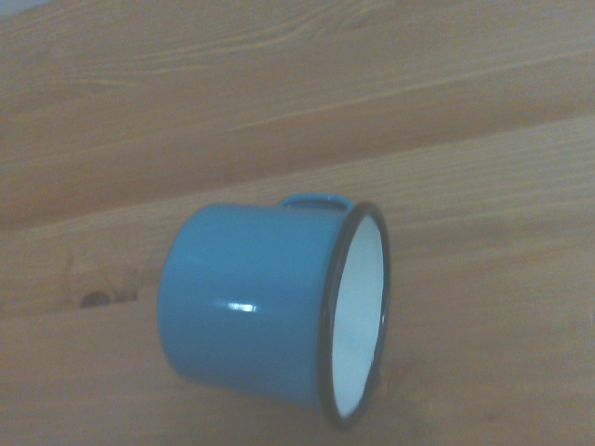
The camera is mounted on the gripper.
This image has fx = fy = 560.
* **the spot at (x=427, y=72) range from camera:** 30.8 cm
* **direct distance the spot at (x=55, y=247)–the spot at (x=38, y=293):** 2.9 cm
* **the mug seen at (x=270, y=312) depth (from camera):** 21.1 cm
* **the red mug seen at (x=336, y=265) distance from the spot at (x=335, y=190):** red mug not visible
